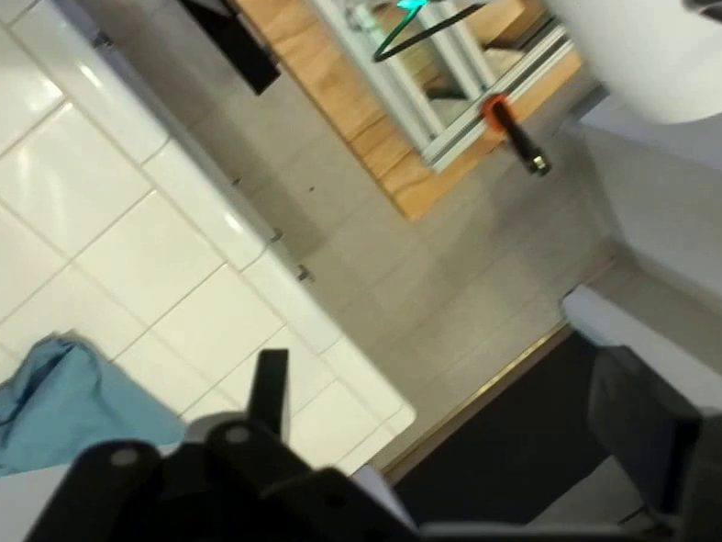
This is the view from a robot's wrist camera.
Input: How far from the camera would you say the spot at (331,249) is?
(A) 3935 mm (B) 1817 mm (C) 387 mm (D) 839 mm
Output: B
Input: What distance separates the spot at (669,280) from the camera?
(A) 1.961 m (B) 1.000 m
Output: A
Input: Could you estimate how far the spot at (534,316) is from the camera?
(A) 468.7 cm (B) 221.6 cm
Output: B
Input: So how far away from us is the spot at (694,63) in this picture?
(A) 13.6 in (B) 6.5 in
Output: A
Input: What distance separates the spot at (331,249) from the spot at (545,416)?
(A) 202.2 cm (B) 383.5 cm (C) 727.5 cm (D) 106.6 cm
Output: D
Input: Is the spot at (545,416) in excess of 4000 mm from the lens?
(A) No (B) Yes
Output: A
